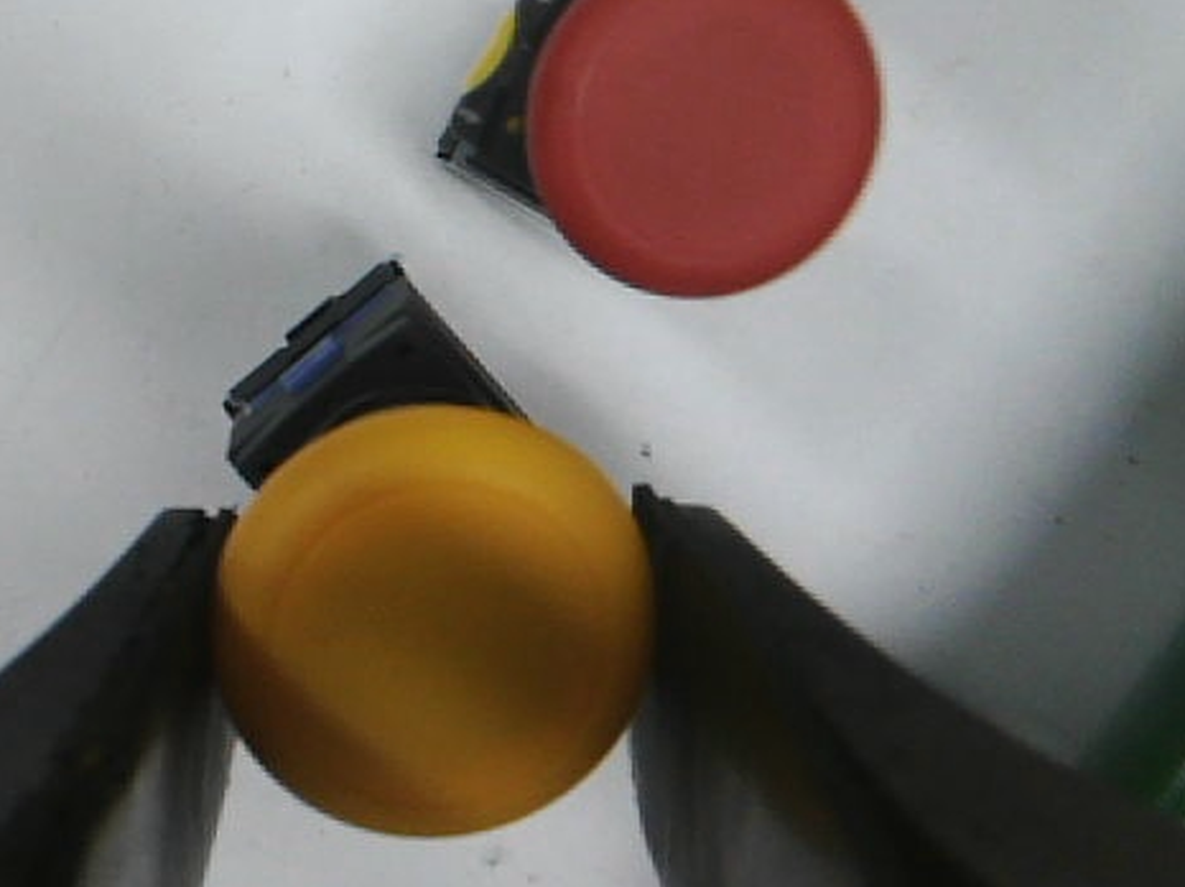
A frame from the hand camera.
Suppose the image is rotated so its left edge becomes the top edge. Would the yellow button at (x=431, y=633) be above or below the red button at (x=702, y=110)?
above

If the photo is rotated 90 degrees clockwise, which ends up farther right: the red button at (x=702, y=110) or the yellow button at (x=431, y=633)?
the red button

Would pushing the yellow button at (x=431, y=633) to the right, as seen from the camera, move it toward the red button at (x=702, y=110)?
yes

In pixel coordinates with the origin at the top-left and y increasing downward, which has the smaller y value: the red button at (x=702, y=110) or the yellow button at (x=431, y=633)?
the red button

